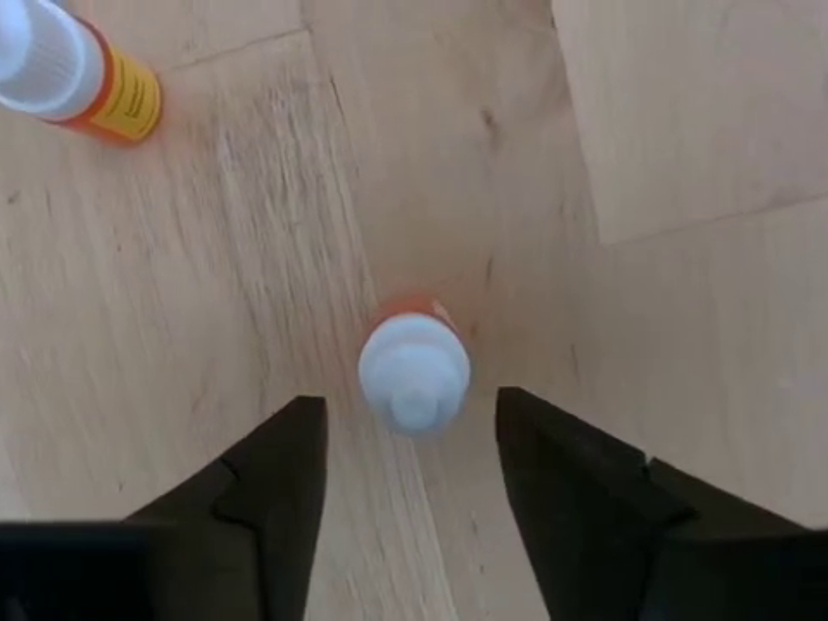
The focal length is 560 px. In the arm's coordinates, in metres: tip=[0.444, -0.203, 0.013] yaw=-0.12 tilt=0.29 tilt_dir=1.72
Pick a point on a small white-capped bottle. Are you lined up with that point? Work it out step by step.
Small white-capped bottle: pixel (413, 370)
Where the gripper would land: (413, 409)
Gap right in the image ≈ -0.001 m
Gap up in the image ≈ 0.013 m
Image right, in the arm's axes = (cos(yaw), sin(yaw)) = (cos(-0.12), sin(-0.12)) = (0.993, -0.120)
Image up, in the arm's axes = (-sin(yaw), cos(yaw)) = (0.120, 0.993)
Move = gap right × image right + gap up × image up = -0.001 × (0.993, -0.120) + 0.013 × (0.120, 0.993) = (0.001, 0.013) m
New position = tip + move = (0.444, -0.203) + (0.001, 0.013) = (0.445, -0.190) m
Length of the move = √(0.001² + 0.013²) = 0.013 m
Lined up (within 0.02 m)? 0.013 < 0.02, so yes
